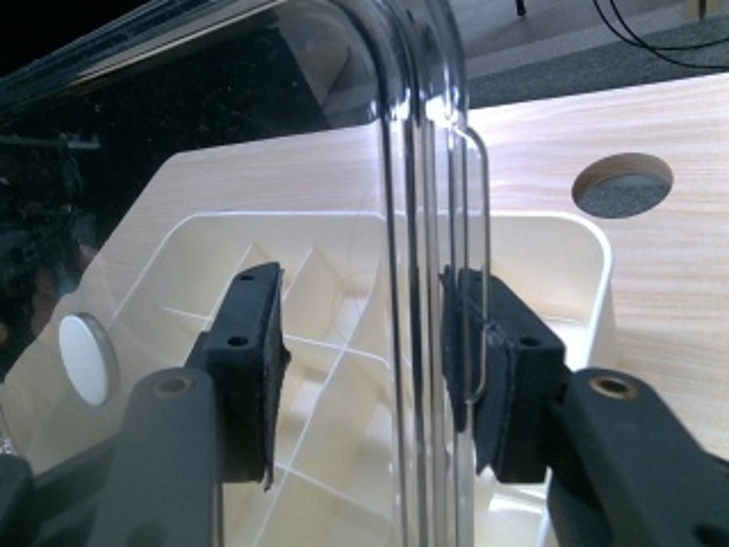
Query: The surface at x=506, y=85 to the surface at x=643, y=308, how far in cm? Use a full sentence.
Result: A string stretched from the surface at x=506, y=85 to the surface at x=643, y=308 would measure 132.0 cm.
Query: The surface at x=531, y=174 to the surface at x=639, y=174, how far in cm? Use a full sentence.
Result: A string stretched from the surface at x=531, y=174 to the surface at x=639, y=174 would measure 5.9 cm.
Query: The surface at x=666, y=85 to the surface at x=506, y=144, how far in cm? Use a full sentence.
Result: A string stretched from the surface at x=666, y=85 to the surface at x=506, y=144 would measure 9.7 cm.
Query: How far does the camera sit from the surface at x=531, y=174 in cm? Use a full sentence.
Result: Seen from the camera, the surface at x=531, y=174 lies at a depth of 33.1 cm.
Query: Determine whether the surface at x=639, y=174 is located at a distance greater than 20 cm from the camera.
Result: Yes
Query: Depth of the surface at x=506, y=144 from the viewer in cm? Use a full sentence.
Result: The depth of the surface at x=506, y=144 is 35.8 cm.
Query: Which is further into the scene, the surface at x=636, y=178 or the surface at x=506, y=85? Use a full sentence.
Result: Ranking the surface at x=636, y=178 and the surface at x=506, y=85 by depth, the farther comes out as the surface at x=506, y=85.
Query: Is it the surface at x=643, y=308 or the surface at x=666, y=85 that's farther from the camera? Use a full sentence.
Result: Measured from the camera, the farther of the surface at x=643, y=308 and the surface at x=666, y=85 is the surface at x=666, y=85.
